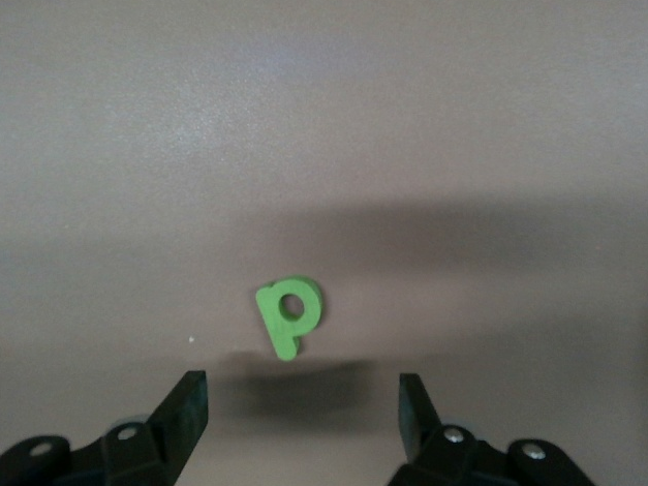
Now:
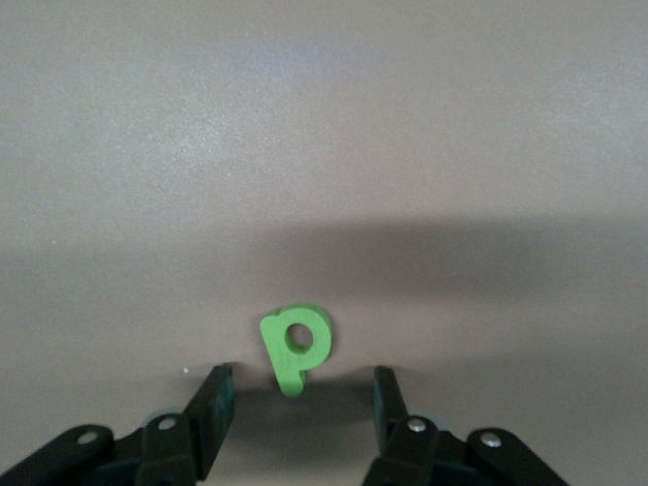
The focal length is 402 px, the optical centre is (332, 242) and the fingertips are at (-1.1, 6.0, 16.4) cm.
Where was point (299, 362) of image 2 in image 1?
[292, 329]
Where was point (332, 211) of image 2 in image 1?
[318, 190]
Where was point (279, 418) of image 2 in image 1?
[276, 382]
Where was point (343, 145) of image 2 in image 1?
[326, 129]
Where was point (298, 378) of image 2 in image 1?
[292, 344]
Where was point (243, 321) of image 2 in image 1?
[240, 293]
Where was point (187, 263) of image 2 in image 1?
[188, 242]
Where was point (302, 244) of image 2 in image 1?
[293, 222]
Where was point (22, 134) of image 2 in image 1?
[32, 128]
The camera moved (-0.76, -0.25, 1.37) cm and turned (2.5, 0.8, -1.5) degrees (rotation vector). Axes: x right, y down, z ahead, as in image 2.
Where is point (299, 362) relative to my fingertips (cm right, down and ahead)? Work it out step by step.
Match in image 1: (292, 329)
Lens distortion: small
Corrected for the turn = (292, 329) rotated by (-2.5, -0.8, 1.5) degrees = (283, 347)
Shift in x = 283 - 299 = -16 px
Pixels from centre = 283 - 332 = -49 px
Depth = (focal length × move right - pixels from centre × move ahead) / shift = (402 × (-0.76) - (-49) × 1.37) / (-16) = (-305.52 - (-67.13)) / (-16) = -238.39 / (-16) = 14.9 cm
Right of the camera = (x - centre x) × depth / focal length = (299 - 332) × 14.9 / 402 = -1.2 cm
Down from the camera = (y - centre y) × depth / focal length = (362 - 242) × 14.9 / 402 = 4.4 cm
Offset = (right, down, depth) - fingertips = (-1.2, 4.4, 14.9) - (-1.1, 6.0, 16.4) = (-0.1, -1.6, -1.5) cm
Would the fingertips close on that exact spot? maybe
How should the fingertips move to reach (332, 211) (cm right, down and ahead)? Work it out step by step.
Match in image 1: (318, 190)
Lens distortion: small
Corrected for the turn = (318, 190) rotated by (-2.5, -0.8, 1.5) degrees = (314, 207)
Shift in x = 314 - 332 = -18 px
Pixels from centre = 314 - 332 = -18 px
Depth = (focal length × move right - pixels from centre × move ahead) / shift = (402 × (-0.76) - (-18) × 1.37) / (-18) = (-305.52 - (-24.66)) / (-18) = -280.86 / (-18) = 15.6 cm
Right of the camera = (x - centre x) × depth / focal length = (332 - 332) × 15.6 / 402 = 0.0 cm
Down from the camera = (y - centre y) × depth / focal length = (211 - 242) × 15.6 / 402 = -1.2 cm
Offset = (right, down, depth) - fingertips = (0.0, -1.2, 15.6) - (-1.1, 6.0, 16.4) = (1.1, -7.2, -0.8) cm
Would the fingertips close on that exact spot? no
